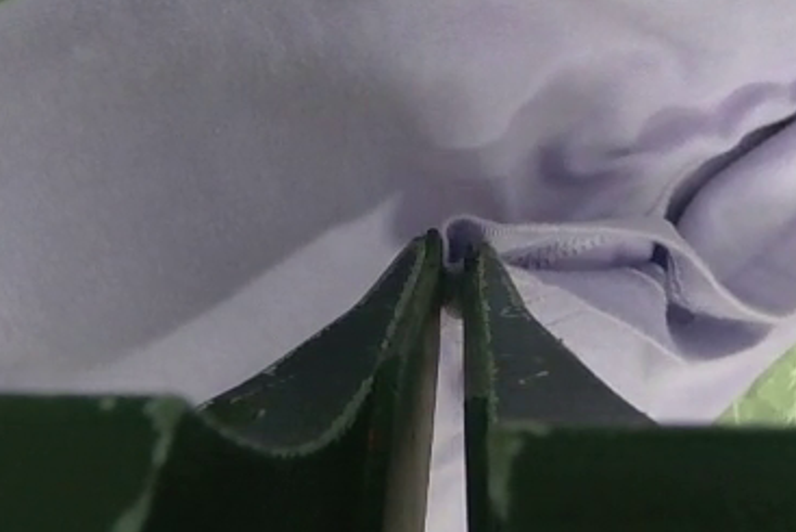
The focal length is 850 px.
Would lining up on the lavender cloth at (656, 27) mean heading right? Write 1 for yes and 0 for no.
1
Along the gripper's axis, how far is the lavender cloth ahead of the jaws? Tell me briefly.
55 mm from the fingertips.
